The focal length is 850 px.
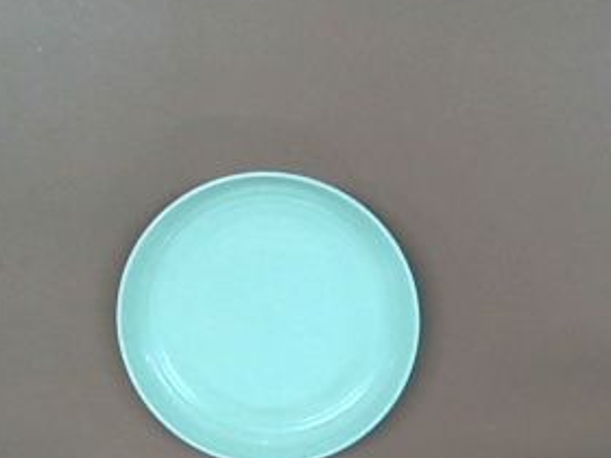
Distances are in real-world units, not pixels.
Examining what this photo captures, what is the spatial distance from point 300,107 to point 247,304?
0.441 ft

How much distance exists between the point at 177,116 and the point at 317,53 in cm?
9.9

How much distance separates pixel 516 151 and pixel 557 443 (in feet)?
0.673

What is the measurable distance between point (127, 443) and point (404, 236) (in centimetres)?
24.4

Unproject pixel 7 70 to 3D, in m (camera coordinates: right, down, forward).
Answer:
(-0.192, -0.101, 0.569)

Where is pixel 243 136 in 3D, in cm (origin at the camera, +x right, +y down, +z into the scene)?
(-4.0, -5.9, 56.5)

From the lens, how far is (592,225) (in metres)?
0.557

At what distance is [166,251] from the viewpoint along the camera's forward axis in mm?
565

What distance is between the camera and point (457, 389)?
0.573 metres

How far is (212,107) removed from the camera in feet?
1.851

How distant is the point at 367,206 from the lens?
0.565 meters

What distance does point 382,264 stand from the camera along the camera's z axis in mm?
556

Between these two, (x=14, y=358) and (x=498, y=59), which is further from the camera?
(x=14, y=358)

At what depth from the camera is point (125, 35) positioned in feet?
1.845

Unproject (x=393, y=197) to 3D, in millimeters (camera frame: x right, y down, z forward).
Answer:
(59, -20, 563)

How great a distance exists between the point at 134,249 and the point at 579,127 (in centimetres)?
29.9

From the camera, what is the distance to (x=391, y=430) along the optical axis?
579mm

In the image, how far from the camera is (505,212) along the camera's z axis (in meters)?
0.560

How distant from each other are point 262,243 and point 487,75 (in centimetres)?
18.2
